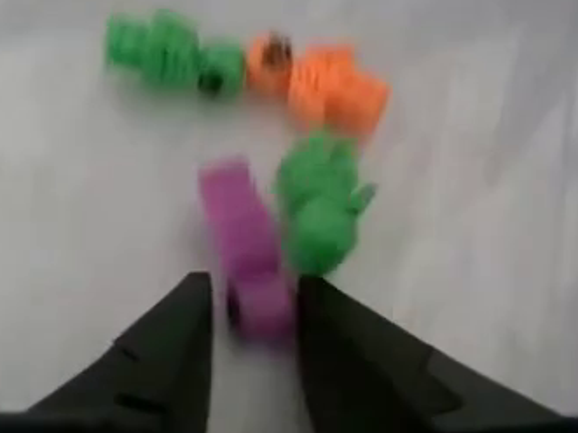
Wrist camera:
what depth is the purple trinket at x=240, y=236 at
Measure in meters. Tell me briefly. That's 0.111 meters.
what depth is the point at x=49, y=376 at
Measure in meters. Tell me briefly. That's 0.105 meters.
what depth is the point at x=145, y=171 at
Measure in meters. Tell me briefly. That's 0.136 meters.
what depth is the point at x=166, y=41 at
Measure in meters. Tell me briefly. That's 0.140 meters.
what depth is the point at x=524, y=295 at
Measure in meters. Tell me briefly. That's 0.129 meters.
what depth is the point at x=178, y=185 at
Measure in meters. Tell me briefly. That's 0.135 meters.
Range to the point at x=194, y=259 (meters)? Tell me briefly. About 0.124 meters.
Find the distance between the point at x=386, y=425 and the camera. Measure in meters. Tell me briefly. It's about 0.068 meters away.
